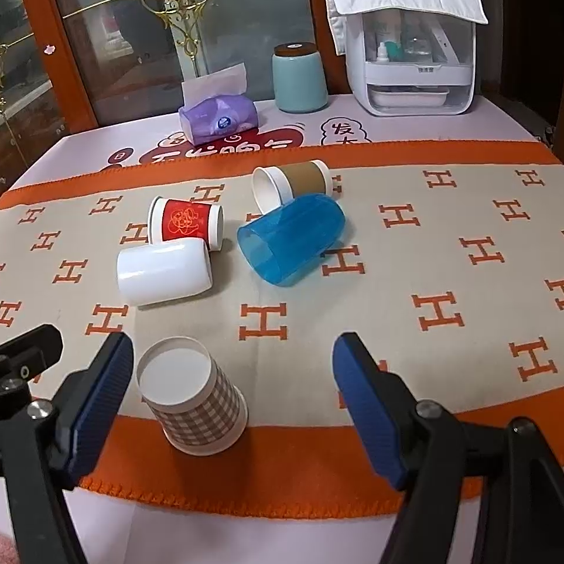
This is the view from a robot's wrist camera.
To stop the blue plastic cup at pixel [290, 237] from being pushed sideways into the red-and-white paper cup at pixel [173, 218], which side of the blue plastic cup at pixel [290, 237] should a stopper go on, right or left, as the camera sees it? left
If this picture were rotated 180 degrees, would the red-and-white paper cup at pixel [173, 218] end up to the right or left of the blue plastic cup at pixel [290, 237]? right
